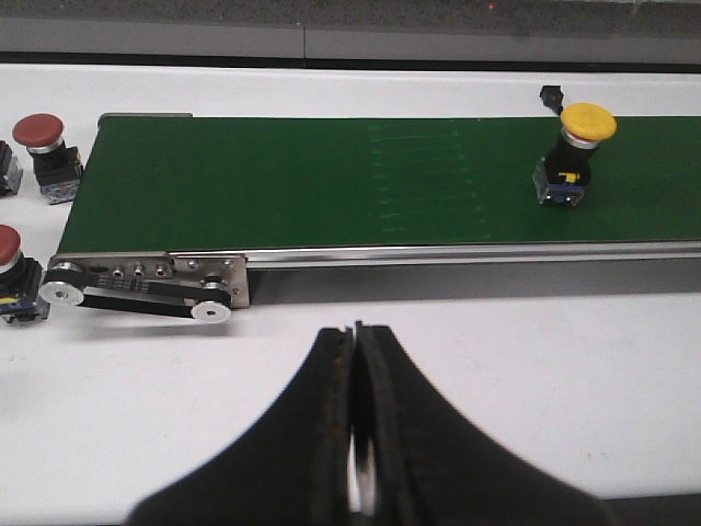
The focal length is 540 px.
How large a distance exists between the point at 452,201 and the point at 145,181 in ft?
0.789

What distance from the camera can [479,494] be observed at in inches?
2.40

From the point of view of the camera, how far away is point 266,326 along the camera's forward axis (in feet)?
1.383

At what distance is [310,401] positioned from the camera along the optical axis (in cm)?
8.6

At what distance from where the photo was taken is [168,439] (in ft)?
1.189

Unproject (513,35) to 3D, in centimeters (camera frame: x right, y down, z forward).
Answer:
(19.0, -23.9, 63.6)

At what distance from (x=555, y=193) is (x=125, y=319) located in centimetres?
34.4

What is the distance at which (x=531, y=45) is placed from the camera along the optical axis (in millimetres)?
649

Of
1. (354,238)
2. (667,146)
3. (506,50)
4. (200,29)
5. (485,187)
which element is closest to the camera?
(354,238)

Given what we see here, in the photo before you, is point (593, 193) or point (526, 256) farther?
point (593, 193)

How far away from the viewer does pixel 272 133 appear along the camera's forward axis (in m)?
0.463

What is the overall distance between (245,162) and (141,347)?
0.164 metres

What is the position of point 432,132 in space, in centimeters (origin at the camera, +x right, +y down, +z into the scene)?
(7.1, -9.4, 47.6)

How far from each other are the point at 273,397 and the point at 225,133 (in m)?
0.223

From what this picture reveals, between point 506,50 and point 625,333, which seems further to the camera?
point 506,50

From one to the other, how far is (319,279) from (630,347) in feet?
0.834

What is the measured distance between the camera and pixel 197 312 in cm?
38.6

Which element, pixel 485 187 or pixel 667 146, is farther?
pixel 667 146

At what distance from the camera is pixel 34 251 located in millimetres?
454

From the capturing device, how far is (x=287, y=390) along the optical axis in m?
0.090

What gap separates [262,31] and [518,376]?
460 mm

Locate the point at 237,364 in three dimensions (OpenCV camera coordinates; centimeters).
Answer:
(-8.5, 9.3, 40.0)

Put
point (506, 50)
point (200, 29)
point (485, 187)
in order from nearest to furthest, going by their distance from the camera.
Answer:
point (485, 187) → point (200, 29) → point (506, 50)
